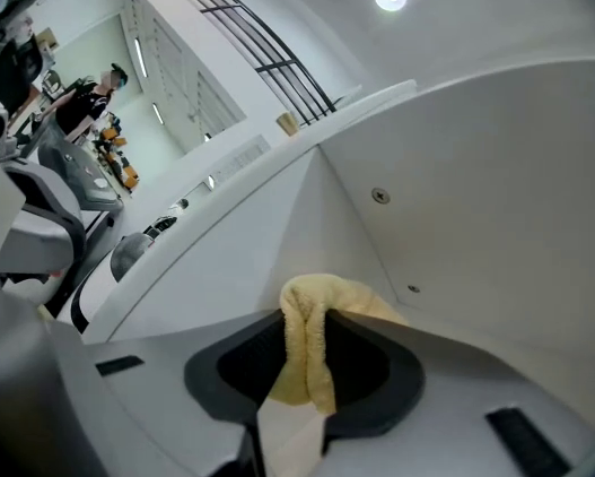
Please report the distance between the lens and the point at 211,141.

130.5 cm

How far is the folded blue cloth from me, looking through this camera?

not in the image

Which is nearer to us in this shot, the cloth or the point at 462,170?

the point at 462,170

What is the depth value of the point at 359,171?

11.4 cm

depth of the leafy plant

not in this picture

